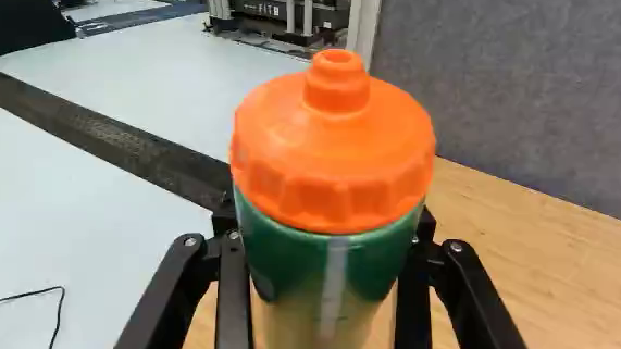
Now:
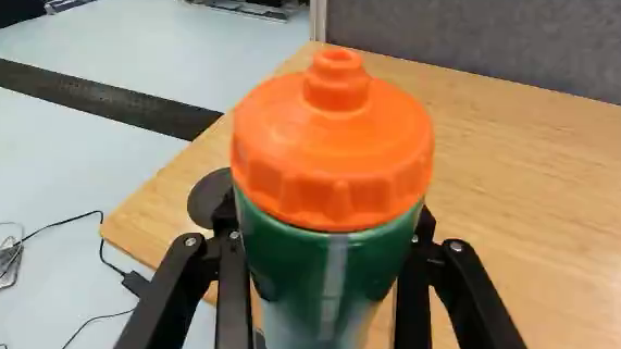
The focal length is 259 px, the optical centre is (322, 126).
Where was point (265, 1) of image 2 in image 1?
[291, 39]
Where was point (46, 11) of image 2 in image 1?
[76, 34]
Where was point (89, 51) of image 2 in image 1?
[106, 80]
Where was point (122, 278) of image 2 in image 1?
out of view
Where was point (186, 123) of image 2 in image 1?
[189, 175]
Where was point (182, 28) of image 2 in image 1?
[203, 62]
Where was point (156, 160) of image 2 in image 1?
[142, 221]
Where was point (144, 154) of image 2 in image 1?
[131, 212]
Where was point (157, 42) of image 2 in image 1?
[175, 75]
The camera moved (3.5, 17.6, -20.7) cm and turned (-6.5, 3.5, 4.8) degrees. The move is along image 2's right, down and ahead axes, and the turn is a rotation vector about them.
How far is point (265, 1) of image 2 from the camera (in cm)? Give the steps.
In image 1: (291, 39)
Lens distortion: small
Corrected for the turn = (291, 39) rotated by (6.5, -3.5, -4.8) degrees = (264, 8)
Parallax in y = 8 - 1 = 7 px, too small to triangulate
Depth ≈ 285.2 cm
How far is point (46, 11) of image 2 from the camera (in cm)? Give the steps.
In image 1: (76, 34)
Lens distortion: too large to triangulate
Depth ≈ 280.8 cm
